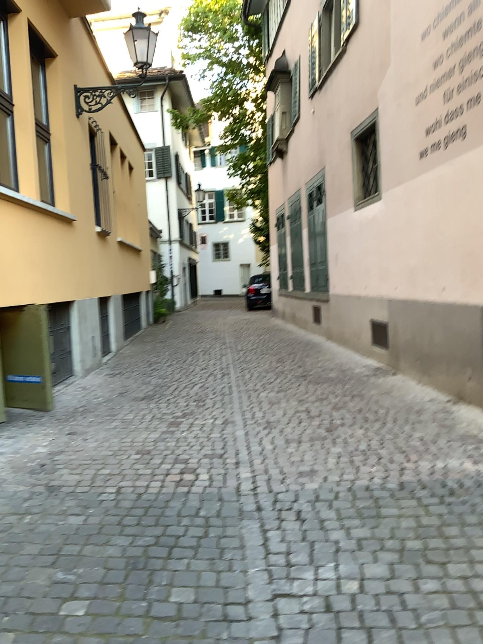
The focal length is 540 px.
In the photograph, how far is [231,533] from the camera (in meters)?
2.76

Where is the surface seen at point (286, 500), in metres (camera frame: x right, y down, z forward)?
(0.27, 1.08, 3.13)

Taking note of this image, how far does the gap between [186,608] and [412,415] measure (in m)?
2.92

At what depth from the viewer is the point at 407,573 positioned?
2320 mm

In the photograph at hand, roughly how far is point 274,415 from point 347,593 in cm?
262

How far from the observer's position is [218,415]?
4.91m

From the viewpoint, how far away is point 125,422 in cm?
472

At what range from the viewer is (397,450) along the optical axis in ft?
12.4

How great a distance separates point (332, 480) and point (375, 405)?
5.34 feet

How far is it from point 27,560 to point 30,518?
47 centimetres

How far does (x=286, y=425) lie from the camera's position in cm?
452

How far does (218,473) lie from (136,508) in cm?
71

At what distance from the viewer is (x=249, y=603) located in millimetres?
2176

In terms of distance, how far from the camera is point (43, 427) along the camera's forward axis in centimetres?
455

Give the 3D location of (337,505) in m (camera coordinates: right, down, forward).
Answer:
(0.54, 1.07, 3.04)

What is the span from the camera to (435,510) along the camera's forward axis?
9.40ft

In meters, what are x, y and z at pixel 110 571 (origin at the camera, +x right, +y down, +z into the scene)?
(-0.57, 1.13, 2.38)
